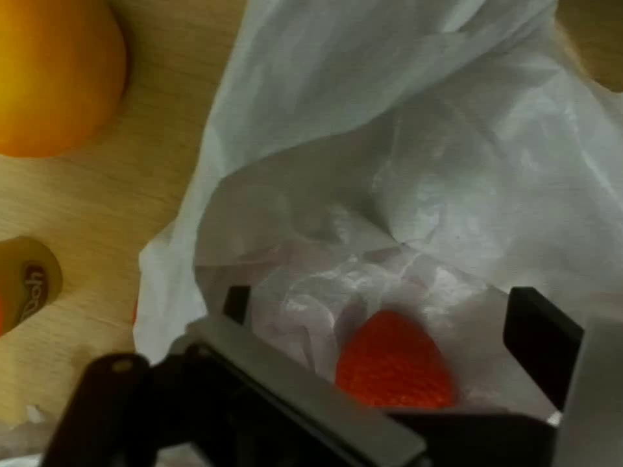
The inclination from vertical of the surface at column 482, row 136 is 58 deg.
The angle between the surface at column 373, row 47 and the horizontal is 31 deg.
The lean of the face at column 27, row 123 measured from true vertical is 39 deg.
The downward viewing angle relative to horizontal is 74 deg.
